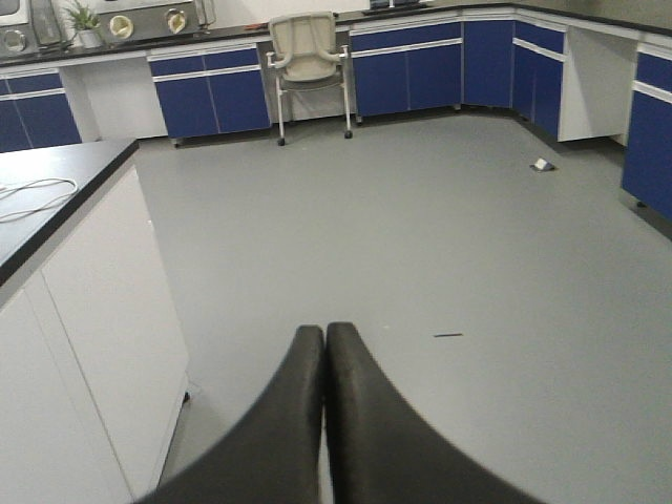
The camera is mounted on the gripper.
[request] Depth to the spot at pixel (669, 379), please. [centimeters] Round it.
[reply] 138 cm
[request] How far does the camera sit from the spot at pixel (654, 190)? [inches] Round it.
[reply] 81 in
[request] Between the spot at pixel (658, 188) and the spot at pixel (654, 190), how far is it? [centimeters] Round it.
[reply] 3 cm
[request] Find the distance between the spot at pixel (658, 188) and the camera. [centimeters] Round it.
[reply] 202 cm
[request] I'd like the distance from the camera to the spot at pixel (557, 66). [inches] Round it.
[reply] 111 in
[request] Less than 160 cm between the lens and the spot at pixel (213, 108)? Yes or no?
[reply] No
